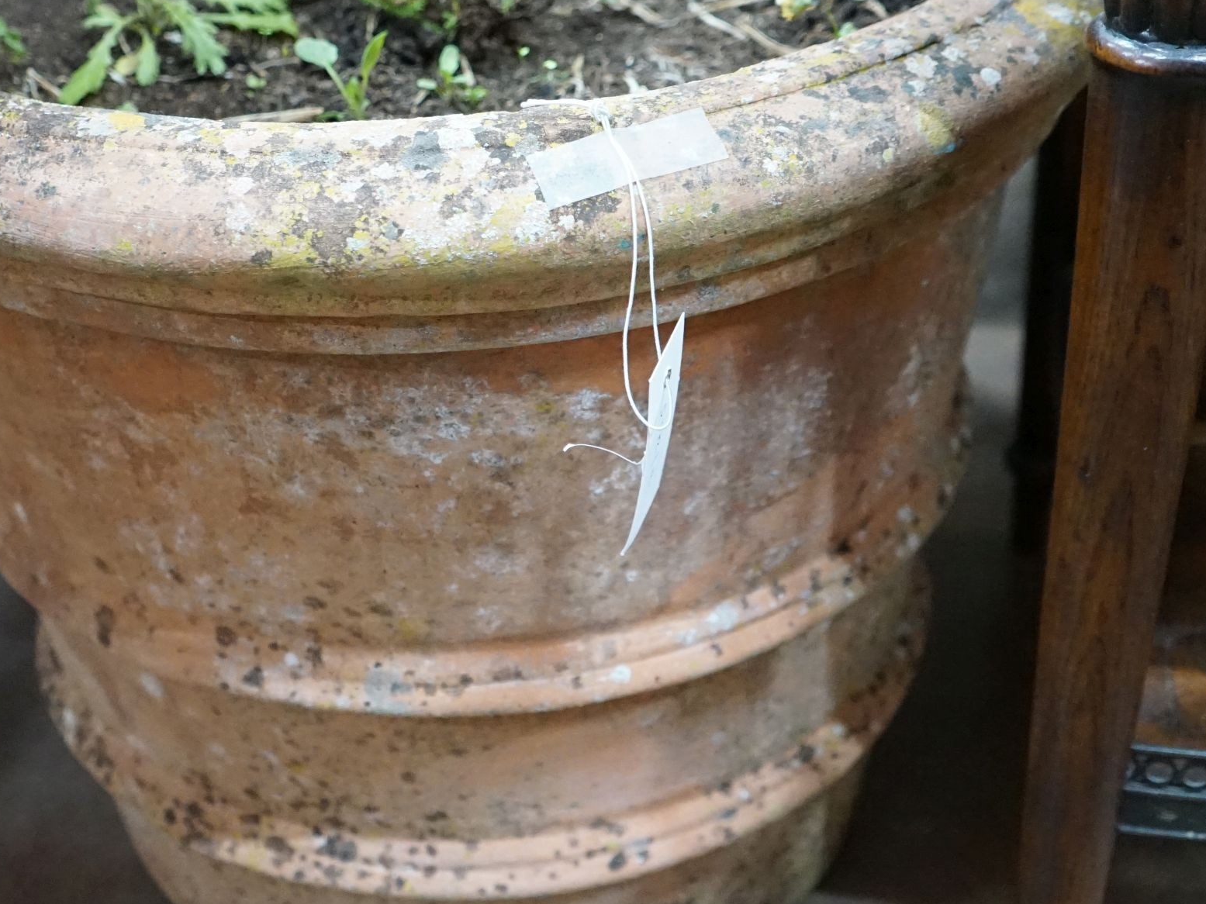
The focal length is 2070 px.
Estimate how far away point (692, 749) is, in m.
0.874
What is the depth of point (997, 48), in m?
0.743
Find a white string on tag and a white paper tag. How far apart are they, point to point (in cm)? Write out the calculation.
White string on tag: pixel (654, 329), depth ≈ 72.1 cm
White paper tag: pixel (656, 426), depth ≈ 74.0 cm
Difference across the image ≈ 3.5 cm
Depth difference = 74.0 - 72.1 = 1.9 cm
Straight-line distance = √(difference across the image² + depth difference²) = √(3.5² + 1.9²) = 4.0 cm
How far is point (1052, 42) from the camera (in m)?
0.757
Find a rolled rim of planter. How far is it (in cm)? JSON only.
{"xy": [414, 174], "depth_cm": 68.0}
